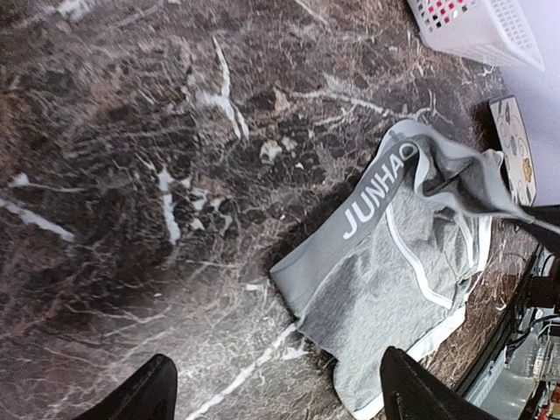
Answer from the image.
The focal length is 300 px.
So how far away from us is point (232,242) in this picture?
16.7 centimetres
depth from camera for the grey underwear at (384,290)
21.1 centimetres
Which is more close to camera, point (393,14) or point (233,314)?
Point (233,314)
When you look at this picture and think about how far things are from the camera, which would you say is nearer, point (103,83) or point (232,112)?
Point (103,83)
depth of point (407,19)
28.1 centimetres
how far away is point (232,255) from the camera in this shot
16.7 centimetres
